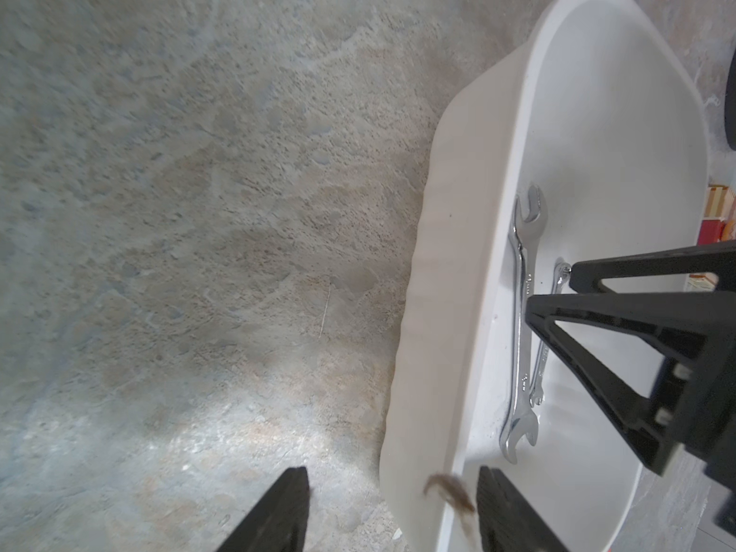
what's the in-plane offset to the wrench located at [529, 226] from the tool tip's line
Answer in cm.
Right by 7.8 cm, then up by 3.8 cm.
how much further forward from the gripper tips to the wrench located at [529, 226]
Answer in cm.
12.3 cm.
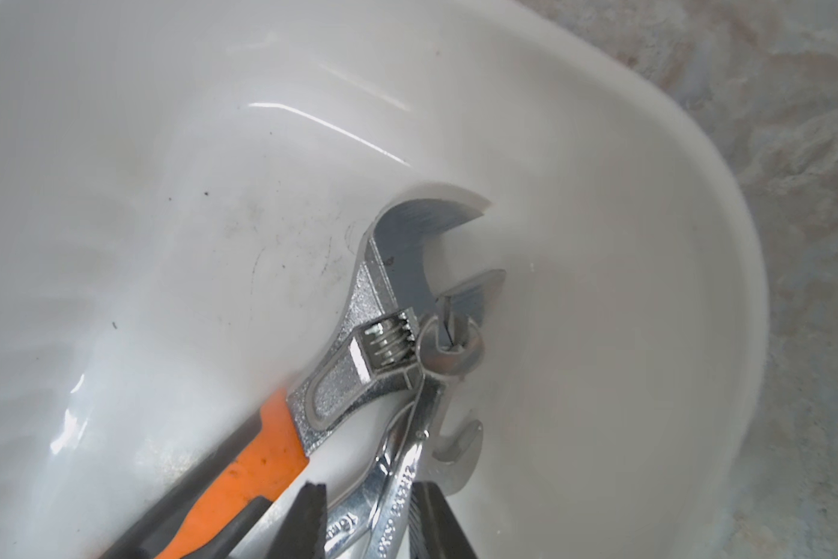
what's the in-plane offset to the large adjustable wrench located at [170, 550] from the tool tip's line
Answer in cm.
Left by 6.2 cm, then down by 4.0 cm.
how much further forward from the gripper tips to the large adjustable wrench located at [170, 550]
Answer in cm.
1.0 cm.
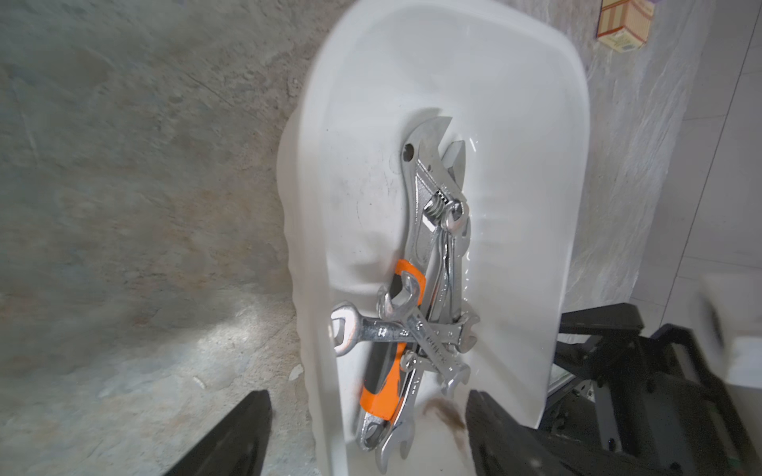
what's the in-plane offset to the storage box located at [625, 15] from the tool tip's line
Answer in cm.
Right by 21.7 cm, then up by 15.1 cm.
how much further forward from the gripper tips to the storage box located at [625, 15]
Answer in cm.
22.5 cm.
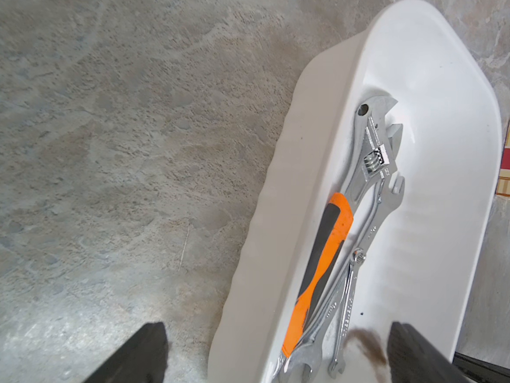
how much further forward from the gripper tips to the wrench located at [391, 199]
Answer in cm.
13.4 cm.
